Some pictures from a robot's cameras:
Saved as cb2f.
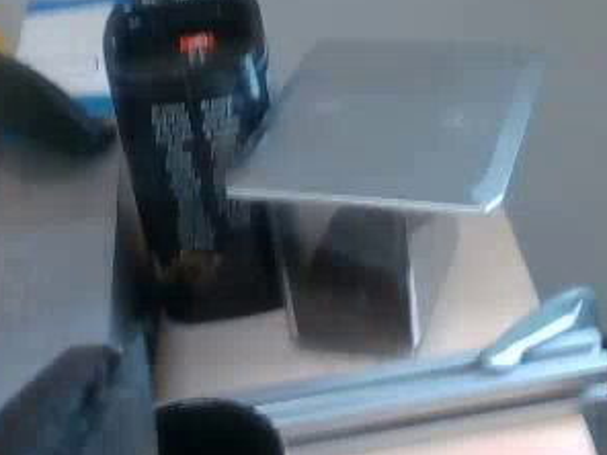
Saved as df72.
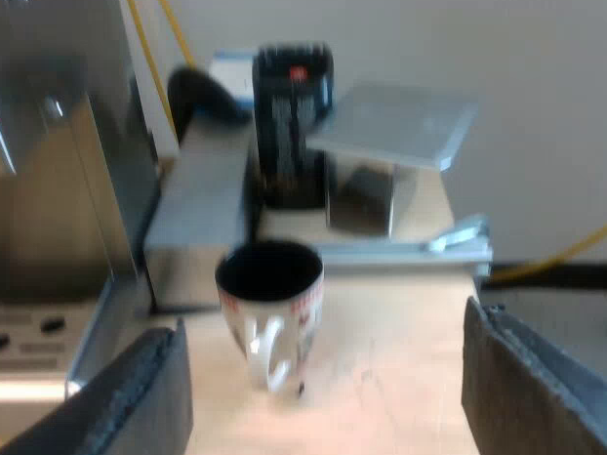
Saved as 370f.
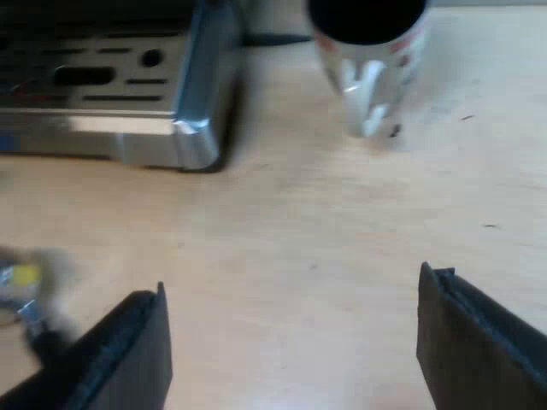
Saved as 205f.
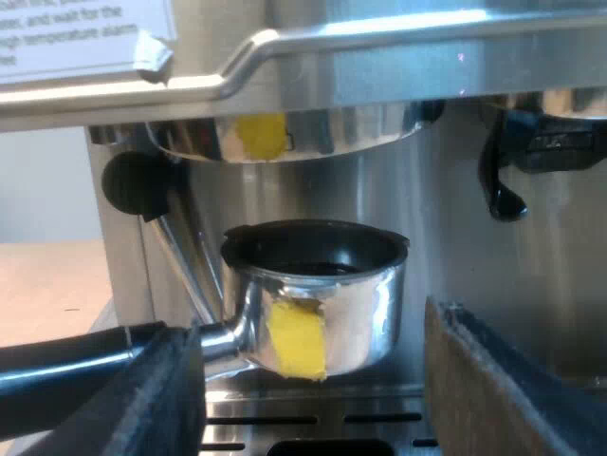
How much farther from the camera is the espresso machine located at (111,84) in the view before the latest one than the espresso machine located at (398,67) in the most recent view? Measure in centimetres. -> 28.5 cm
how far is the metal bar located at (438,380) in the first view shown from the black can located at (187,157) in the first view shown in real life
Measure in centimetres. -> 17.4 cm
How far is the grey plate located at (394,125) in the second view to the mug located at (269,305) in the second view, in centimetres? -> 25.8 cm
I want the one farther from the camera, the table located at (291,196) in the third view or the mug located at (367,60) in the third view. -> The table
